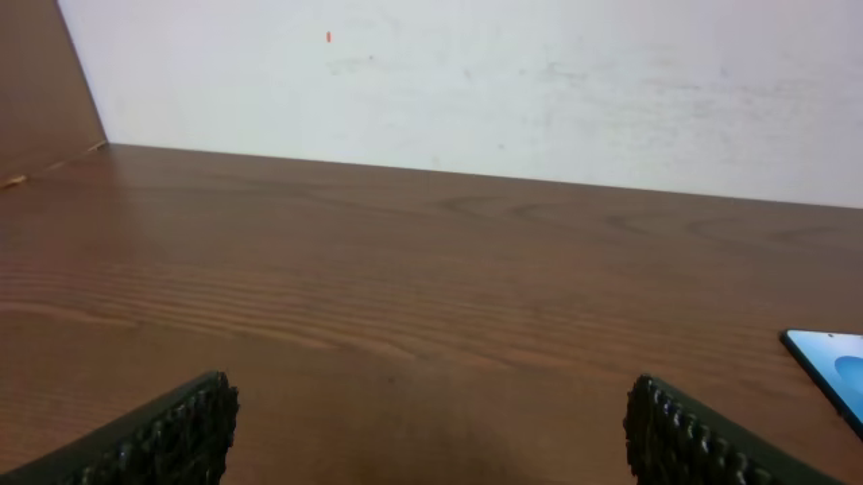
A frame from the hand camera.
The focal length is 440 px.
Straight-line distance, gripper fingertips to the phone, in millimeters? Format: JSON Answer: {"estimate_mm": 396}
